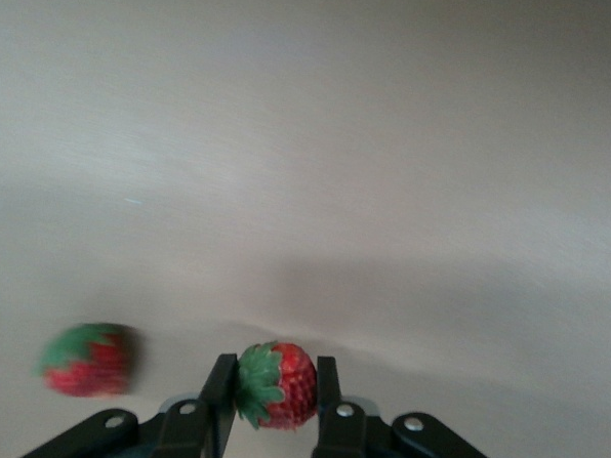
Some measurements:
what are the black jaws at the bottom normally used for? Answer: gripping and lifting things
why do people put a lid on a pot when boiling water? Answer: it traps the heat so the water boils faster.
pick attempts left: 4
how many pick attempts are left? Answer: there are 4 pick attempts left.
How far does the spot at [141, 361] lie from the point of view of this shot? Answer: About 0.186 metres.
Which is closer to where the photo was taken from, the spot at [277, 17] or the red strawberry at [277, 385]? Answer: The red strawberry at [277, 385].
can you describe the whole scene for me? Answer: two black gripper fingers at the bottom of the view are closed around a red strawberry with green leaves. another strawberry sits off to the left, looking blurry. the background is a plain, pale greyish surface with soft shadows.
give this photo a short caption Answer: gripper picking up a strawberry
